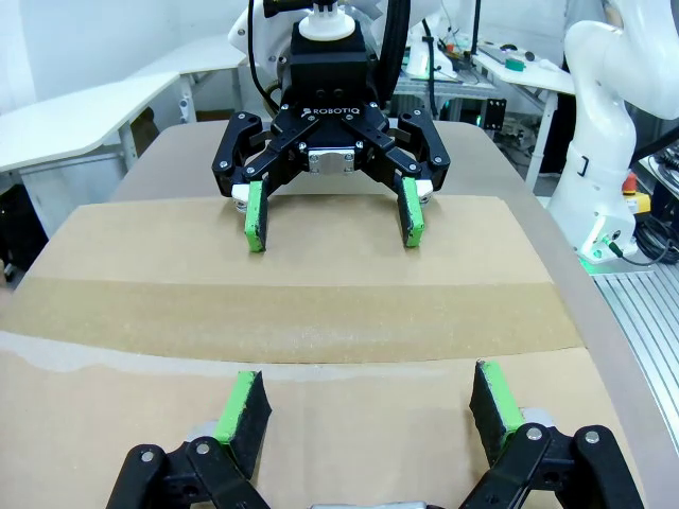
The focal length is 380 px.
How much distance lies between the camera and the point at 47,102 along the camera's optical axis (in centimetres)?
97.5

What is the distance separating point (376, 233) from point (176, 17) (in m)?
2.91

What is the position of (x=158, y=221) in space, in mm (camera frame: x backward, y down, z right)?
(-242, -27, -123)

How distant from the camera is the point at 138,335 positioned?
16.6 cm

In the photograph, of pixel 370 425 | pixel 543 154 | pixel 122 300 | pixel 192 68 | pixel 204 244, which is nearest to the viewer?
pixel 370 425

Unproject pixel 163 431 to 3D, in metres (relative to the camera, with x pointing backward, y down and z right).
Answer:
(-0.130, 0.067, -0.069)

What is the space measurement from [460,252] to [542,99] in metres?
1.91

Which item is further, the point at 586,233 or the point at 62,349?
the point at 586,233

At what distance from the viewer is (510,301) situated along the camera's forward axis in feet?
0.65

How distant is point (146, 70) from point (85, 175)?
0.59 metres

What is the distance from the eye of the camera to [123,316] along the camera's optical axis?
0.17 metres

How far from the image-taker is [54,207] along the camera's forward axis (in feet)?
4.81

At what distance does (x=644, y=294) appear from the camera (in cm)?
51.7

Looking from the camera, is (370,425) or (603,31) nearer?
(370,425)

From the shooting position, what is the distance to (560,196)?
586 millimetres

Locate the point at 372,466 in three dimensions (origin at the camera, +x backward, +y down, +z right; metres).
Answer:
(-0.131, 0.077, 0.013)

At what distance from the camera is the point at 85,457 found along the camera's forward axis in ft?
0.38

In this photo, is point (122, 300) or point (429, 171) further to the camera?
point (429, 171)

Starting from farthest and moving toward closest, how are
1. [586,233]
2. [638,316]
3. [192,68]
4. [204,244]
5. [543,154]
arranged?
[543,154]
[192,68]
[586,233]
[638,316]
[204,244]

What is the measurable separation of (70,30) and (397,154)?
179.8 cm

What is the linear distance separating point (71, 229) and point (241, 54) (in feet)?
5.47

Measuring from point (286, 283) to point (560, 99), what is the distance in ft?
6.40

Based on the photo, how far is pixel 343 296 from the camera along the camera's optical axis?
20.3 centimetres
